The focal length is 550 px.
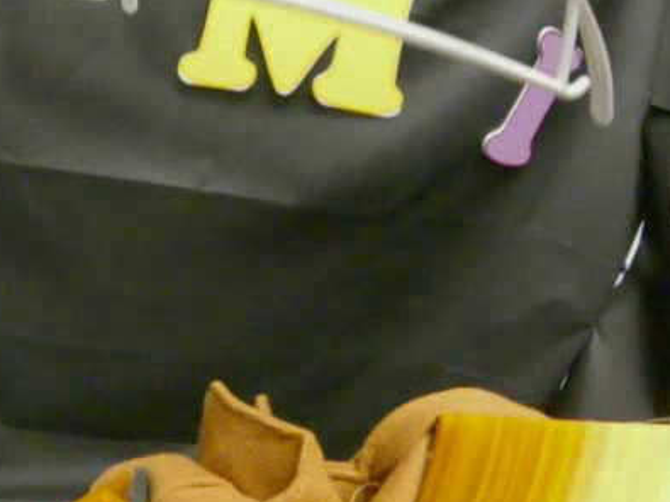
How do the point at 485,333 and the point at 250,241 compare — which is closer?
the point at 250,241

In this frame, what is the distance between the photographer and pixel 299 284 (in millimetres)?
855

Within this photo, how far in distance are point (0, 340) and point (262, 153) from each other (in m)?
0.539

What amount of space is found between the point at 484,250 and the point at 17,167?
2.445 ft

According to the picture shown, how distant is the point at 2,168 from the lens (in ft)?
2.097

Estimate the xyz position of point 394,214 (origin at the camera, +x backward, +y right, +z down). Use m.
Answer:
(-0.847, 0.093, -0.062)

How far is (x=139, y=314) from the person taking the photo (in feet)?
2.631

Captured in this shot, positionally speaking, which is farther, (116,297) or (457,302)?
(457,302)

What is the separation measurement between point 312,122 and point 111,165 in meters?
0.285

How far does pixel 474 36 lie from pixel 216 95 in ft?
1.318

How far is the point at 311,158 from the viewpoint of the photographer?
2.490 feet

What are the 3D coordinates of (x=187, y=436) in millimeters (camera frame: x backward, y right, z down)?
(-965, -262, 405)

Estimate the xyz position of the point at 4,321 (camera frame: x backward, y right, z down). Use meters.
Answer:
(-0.741, -0.510, 0.132)

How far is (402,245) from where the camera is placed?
2.864 feet

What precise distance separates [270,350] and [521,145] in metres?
0.564

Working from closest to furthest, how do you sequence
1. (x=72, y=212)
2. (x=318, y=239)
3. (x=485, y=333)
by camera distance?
1. (x=72, y=212)
2. (x=318, y=239)
3. (x=485, y=333)

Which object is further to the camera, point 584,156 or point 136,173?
point 584,156

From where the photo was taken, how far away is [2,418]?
0.839 m

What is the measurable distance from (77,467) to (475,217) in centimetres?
90.4

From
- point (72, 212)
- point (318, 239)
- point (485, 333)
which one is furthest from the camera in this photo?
point (485, 333)

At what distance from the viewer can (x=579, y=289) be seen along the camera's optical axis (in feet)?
3.052

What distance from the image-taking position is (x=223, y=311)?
839 millimetres

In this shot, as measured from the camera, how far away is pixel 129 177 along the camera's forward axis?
69.8 cm
